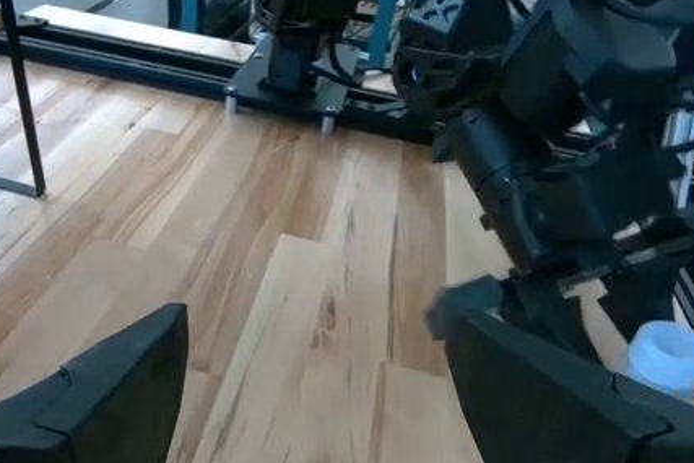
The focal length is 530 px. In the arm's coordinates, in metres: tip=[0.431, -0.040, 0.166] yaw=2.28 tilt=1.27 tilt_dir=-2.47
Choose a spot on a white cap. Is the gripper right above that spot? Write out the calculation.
White cap: pixel (672, 351)
Where the gripper would land: below the picture
Error right in the picture ≈ 0.210 m
Error up in the picture ≈ 0.106 m
Picture right, in the arm's axes = (cos(yaw), sin(yaw)) = (cos(2.28), sin(2.28)) = (-0.651, 0.759)
Picture up, in the arm's axes = (-sin(yaw), cos(yaw)) = (-0.759, -0.651)
Move = error right × picture right + error up × picture up = 0.210 × (-0.651, 0.759) + 0.106 × (-0.759, -0.651) = (-0.217, 0.090) m
Target = tip + move = (0.431, -0.040) + (-0.217, 0.090) = (0.214, 0.050) m
Length of the move = √((-0.217)² + 0.090²) = 0.235 m
Lined up (within 0.02 m)? 0.235 ≥ 0.02, so no
